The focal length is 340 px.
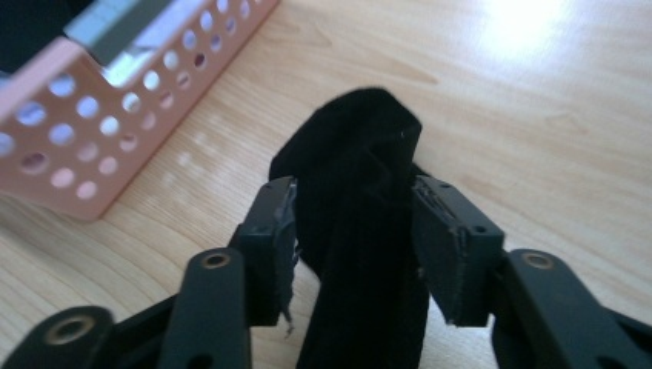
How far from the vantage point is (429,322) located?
150mm

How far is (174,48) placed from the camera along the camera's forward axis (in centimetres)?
16.9

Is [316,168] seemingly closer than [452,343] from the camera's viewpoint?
No

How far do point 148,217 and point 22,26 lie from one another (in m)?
0.14

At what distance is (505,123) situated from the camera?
187 mm

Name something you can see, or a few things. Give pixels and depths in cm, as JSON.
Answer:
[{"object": "basket wall", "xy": [93, 146], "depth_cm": 15.3}]

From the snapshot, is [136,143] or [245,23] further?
[245,23]

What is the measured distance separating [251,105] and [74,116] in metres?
0.09

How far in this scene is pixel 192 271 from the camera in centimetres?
6.5

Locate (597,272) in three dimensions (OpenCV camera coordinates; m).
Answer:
(0.127, 0.042, 0.155)

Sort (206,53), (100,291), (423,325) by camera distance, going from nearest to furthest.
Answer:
(423,325) → (100,291) → (206,53)

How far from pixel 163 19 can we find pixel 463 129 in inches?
6.49

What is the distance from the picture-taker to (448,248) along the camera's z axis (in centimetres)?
7.7

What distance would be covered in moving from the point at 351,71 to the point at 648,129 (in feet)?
0.54

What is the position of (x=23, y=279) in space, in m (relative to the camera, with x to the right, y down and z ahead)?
(-0.155, 0.049, 0.171)

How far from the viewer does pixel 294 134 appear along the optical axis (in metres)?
0.19

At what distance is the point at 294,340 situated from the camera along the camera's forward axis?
0.15m

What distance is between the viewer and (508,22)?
0.21 meters
